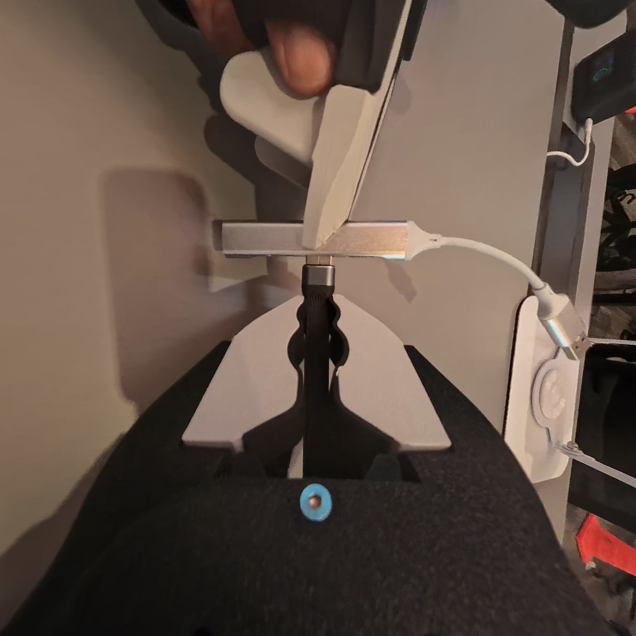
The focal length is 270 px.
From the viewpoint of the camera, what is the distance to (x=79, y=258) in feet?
0.432

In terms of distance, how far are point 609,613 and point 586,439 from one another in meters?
3.386

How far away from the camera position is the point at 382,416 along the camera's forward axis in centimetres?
6.9

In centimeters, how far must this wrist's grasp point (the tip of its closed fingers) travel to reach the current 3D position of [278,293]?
4.5

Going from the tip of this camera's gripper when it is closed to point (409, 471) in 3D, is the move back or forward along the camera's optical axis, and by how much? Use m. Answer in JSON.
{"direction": "back", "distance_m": 0.084}

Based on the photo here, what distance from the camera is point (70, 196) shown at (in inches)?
5.10

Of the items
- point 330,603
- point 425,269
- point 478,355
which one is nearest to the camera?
point 330,603

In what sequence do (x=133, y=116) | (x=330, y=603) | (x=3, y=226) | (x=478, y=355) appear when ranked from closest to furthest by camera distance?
(x=330, y=603), (x=3, y=226), (x=133, y=116), (x=478, y=355)

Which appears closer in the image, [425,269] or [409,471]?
[409,471]

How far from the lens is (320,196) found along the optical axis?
0.102m

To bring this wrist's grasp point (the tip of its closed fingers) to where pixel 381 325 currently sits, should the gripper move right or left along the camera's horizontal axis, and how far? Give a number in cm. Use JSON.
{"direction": "right", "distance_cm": 2.5}

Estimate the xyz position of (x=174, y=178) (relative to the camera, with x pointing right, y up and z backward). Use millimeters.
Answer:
(-81, 78, -149)

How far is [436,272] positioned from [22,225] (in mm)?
275

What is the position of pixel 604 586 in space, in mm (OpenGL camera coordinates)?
(2562, -2408, -2390)

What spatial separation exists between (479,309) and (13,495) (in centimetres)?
35.7

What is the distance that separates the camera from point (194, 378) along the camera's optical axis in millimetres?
79

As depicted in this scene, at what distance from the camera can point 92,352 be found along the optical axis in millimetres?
135

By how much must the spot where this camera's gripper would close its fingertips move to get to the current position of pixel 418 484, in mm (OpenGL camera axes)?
(21, -44, 87)

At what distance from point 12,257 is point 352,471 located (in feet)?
0.613

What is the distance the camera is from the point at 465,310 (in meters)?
0.268

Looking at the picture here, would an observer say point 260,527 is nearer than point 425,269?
Yes

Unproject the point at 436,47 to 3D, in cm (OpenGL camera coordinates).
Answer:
(10.6, 24.2, -23.8)

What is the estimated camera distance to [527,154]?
0.310 meters

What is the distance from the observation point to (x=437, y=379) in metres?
0.081

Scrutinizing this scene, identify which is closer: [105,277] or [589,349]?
[105,277]

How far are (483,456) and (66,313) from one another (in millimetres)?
178

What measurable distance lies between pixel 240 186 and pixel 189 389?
136 millimetres
